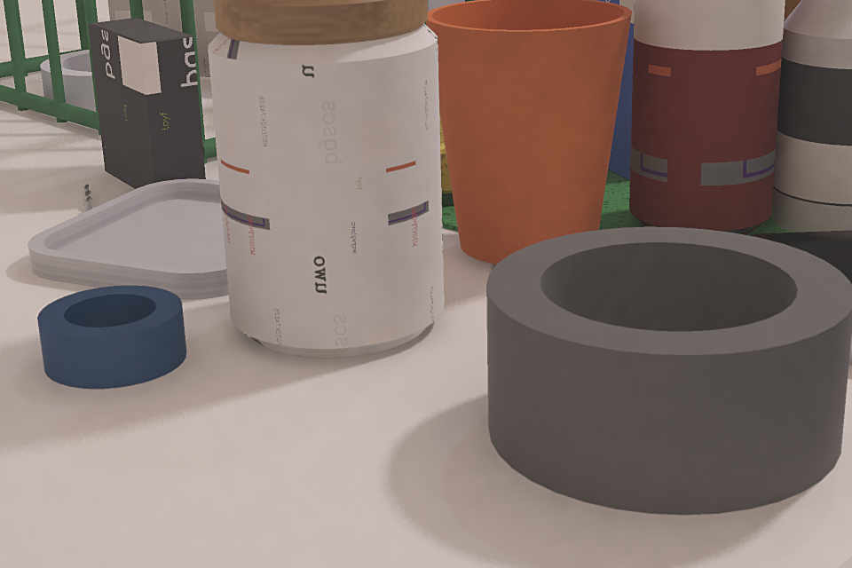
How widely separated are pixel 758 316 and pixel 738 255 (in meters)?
0.020

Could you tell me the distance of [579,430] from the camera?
0.375 m

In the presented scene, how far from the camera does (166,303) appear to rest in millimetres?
485

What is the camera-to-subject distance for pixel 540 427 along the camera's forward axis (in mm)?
385

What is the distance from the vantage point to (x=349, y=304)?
47.0 centimetres

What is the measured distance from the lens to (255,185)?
462mm

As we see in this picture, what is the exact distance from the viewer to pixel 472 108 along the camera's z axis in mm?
535

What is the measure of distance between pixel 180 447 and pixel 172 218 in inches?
9.07

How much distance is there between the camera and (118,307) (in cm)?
49.6

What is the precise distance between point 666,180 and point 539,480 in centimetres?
22.0

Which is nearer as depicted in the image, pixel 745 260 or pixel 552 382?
pixel 552 382

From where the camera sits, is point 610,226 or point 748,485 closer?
point 748,485

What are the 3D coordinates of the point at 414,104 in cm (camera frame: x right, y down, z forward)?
(-0.4, -6.1, 46.0)

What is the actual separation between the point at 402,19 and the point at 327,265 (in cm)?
8.7

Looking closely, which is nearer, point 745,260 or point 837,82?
point 745,260

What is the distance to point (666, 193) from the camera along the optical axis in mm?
576

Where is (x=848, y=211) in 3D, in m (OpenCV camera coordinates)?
(0.178, -0.031, 0.574)
